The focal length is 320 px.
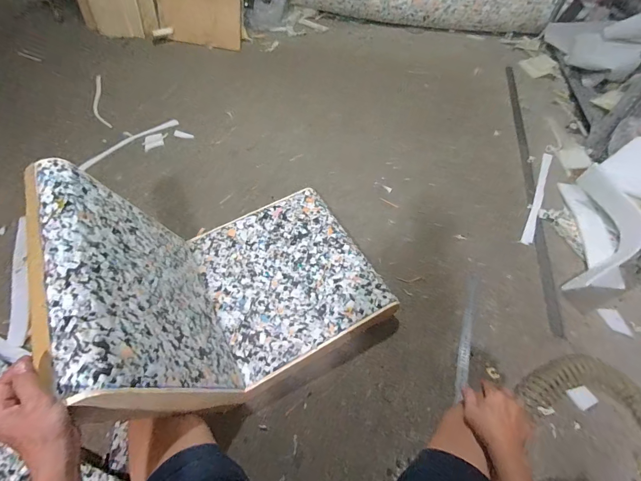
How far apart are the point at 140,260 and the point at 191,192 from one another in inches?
25.66

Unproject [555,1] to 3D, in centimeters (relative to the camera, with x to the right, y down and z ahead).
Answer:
(133.6, -135.7, 181.1)

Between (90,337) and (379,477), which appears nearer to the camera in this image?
(90,337)

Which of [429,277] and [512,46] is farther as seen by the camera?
[512,46]

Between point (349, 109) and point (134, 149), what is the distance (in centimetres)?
102.1

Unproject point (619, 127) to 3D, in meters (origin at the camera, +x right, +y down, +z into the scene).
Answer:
(1.124, -0.425, 1.199)

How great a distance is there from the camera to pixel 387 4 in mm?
1967

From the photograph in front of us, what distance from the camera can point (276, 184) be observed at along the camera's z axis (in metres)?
1.259

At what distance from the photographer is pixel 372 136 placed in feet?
4.742

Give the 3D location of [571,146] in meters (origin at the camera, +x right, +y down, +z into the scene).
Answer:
(1.100, -0.410, 1.397)

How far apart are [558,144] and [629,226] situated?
56.9 centimetres

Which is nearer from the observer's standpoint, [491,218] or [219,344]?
[219,344]

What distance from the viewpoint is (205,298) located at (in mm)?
881

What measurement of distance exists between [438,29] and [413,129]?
3.626ft

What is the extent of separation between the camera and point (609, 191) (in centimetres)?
110.9

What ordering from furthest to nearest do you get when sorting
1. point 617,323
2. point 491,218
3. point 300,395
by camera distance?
point 491,218, point 617,323, point 300,395

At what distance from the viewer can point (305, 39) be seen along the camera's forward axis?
6.589ft

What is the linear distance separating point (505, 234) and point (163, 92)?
5.906ft

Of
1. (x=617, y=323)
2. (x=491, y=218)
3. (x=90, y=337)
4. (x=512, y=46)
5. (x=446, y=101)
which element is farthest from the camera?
(x=512, y=46)

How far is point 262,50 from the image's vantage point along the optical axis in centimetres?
196.0

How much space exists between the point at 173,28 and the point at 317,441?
2.324 metres

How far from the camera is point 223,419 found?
0.798 meters

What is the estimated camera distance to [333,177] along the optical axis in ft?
4.314
